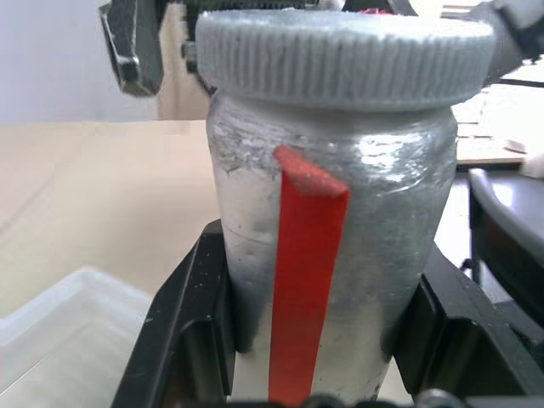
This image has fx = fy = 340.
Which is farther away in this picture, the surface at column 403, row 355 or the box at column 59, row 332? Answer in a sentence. Of the surface at column 403, row 355 and the box at column 59, row 332, the one with the larger depth is the box at column 59, row 332.
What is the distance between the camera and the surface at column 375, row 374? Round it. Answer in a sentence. The camera sees the surface at column 375, row 374 at a depth of 0.08 m.
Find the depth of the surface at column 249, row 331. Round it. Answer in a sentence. Looking through the camera, the surface at column 249, row 331 is about 0.07 m away.
